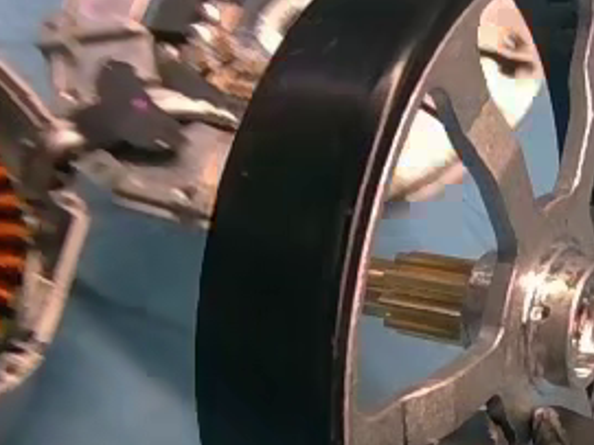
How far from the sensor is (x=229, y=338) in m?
0.086

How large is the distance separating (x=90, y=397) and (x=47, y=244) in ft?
0.103

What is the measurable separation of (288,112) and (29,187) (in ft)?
0.271

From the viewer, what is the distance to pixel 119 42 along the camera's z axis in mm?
164

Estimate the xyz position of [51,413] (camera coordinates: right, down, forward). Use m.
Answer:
(-0.044, 0.035, 0.161)

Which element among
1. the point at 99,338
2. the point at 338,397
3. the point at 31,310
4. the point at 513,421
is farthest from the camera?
the point at 99,338

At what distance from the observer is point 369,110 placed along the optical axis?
0.085m

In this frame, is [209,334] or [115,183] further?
[115,183]

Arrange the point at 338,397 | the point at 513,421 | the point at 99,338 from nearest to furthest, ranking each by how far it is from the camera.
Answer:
the point at 338,397
the point at 513,421
the point at 99,338

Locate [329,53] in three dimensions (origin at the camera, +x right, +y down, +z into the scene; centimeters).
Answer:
(0.4, -1.7, 9.2)

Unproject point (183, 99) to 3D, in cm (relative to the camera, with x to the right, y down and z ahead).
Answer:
(-1.9, -2.1, 15.7)

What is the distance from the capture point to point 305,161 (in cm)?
8.7

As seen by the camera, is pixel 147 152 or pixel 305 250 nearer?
pixel 305 250

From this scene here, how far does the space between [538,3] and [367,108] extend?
0.147ft

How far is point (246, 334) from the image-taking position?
0.085 meters

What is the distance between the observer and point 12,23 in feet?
0.716

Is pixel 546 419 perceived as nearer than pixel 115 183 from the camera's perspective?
Yes

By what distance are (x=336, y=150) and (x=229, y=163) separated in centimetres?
1.3

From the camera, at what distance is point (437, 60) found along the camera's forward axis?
0.091 metres

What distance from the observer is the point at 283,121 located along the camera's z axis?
0.090 m

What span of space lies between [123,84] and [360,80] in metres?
0.081

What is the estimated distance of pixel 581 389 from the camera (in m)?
0.114
